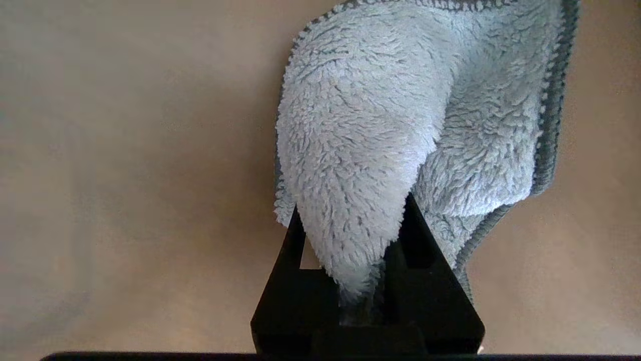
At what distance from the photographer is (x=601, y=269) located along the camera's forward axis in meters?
0.25

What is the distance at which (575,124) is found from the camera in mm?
203

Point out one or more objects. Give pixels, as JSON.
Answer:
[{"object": "fluffy cloth", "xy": [401, 125]}]

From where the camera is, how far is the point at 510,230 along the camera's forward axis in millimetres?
220

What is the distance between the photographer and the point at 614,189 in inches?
8.91

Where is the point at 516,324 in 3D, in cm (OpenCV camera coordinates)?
(15.2, 10.8, 25.0)

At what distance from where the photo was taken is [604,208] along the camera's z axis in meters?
0.23

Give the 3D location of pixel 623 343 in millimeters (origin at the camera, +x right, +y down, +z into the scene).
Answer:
(262, 137, 281)

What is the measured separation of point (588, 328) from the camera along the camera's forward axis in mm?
270

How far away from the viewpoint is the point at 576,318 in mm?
264

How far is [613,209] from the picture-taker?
0.769 feet
